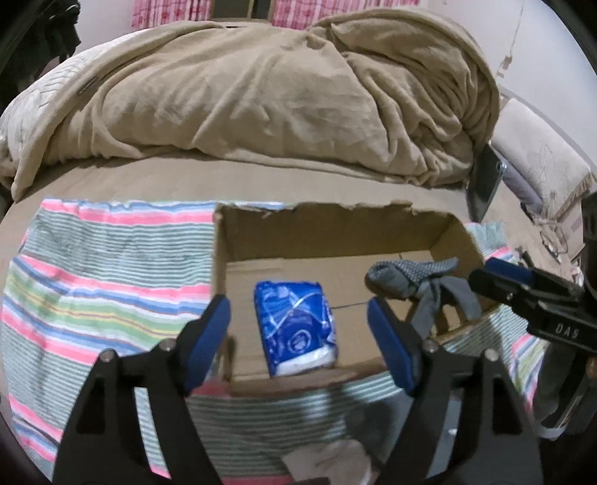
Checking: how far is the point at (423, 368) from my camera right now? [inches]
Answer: 2.5 in
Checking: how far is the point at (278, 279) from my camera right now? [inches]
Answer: 8.0 in
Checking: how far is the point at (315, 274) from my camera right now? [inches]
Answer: 8.5 in
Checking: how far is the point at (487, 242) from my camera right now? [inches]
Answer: 13.1 in
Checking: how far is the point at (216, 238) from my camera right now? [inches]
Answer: 5.6 in
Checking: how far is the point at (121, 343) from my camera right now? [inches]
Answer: 5.2 in
